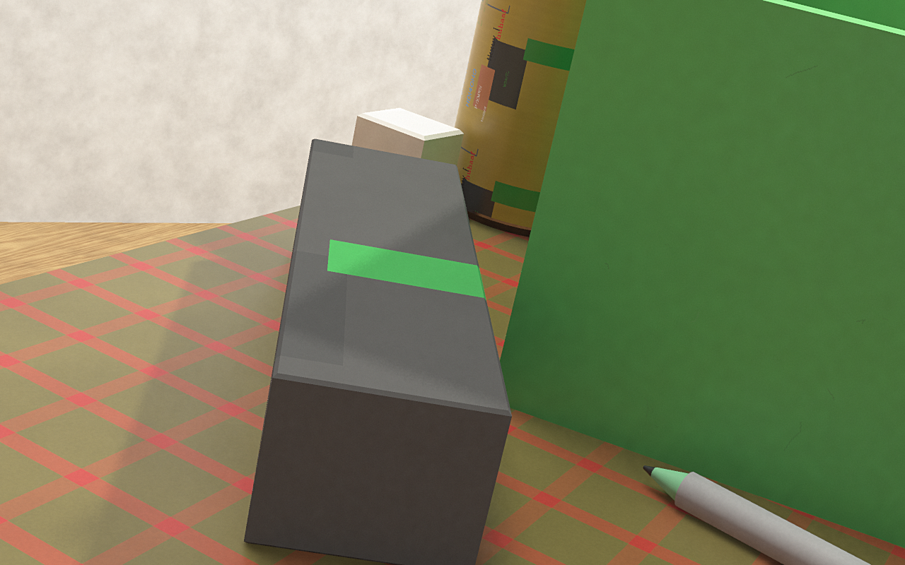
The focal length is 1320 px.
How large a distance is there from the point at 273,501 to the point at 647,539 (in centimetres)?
9.2

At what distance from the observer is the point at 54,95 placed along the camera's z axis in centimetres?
270.9

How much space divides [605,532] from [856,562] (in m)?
0.056

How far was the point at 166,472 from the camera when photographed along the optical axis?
0.288 m

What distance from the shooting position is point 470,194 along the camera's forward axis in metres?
0.501

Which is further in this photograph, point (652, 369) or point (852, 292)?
point (652, 369)

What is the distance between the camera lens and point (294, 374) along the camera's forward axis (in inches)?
10.10

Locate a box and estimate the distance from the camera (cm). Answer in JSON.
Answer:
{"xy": [381, 371], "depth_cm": 26.6}

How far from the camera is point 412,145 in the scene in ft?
1.573

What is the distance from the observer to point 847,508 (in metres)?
0.330

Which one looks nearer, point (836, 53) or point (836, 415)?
point (836, 53)

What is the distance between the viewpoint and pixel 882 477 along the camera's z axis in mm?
324

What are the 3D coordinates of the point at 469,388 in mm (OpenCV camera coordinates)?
(4, 21, 268)

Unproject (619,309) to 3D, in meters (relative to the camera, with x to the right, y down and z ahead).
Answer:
(0.043, 0.007, 0.337)

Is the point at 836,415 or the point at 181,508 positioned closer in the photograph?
the point at 181,508

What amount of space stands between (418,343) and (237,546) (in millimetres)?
57

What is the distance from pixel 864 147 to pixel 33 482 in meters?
0.199

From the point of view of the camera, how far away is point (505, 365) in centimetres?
35.3
